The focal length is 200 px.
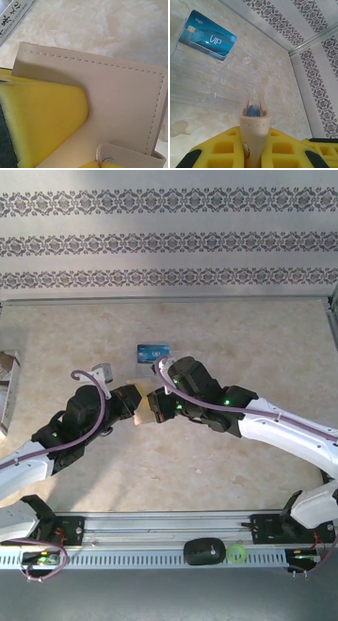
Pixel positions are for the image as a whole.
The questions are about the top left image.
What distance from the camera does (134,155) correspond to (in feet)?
0.316

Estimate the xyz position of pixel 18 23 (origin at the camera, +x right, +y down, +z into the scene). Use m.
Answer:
(-0.147, -0.137, 0.481)

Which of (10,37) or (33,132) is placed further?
(10,37)

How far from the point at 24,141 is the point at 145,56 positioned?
10.77 inches

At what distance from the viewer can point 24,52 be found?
99 millimetres

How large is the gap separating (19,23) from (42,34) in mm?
87

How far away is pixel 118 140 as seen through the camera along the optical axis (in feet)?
0.328

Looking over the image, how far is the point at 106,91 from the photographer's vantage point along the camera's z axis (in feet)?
0.323

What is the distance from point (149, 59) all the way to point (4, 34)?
0.330 meters

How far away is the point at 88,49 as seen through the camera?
36.6cm

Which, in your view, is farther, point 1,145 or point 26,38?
point 26,38

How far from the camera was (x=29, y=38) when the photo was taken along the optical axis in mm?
445

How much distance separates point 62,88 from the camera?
0.088m

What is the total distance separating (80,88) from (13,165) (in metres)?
0.043

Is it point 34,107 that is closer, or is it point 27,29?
point 34,107

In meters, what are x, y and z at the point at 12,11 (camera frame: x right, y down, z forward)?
(-0.156, -0.158, 0.464)

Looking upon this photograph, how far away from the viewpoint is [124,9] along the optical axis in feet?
1.212
